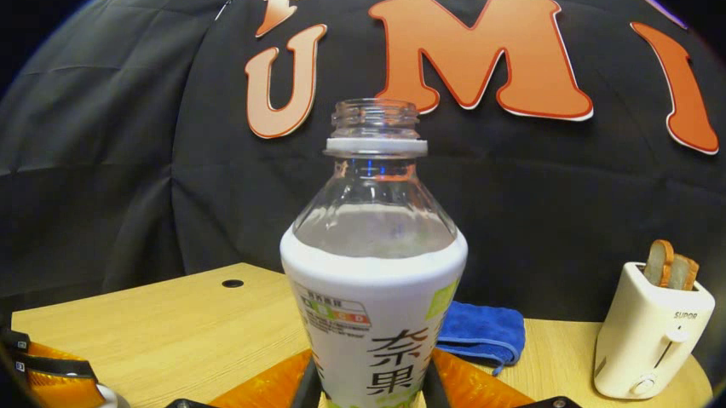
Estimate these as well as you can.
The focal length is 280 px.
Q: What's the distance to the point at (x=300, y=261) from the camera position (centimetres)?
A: 7.0 centimetres
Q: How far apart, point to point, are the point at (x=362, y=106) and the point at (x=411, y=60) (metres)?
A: 0.465 metres
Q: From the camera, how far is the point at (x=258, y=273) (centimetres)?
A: 58.9 centimetres
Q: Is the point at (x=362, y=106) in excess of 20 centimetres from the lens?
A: nope
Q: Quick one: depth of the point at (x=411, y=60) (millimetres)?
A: 445 millimetres
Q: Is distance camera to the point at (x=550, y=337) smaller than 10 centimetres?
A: nope
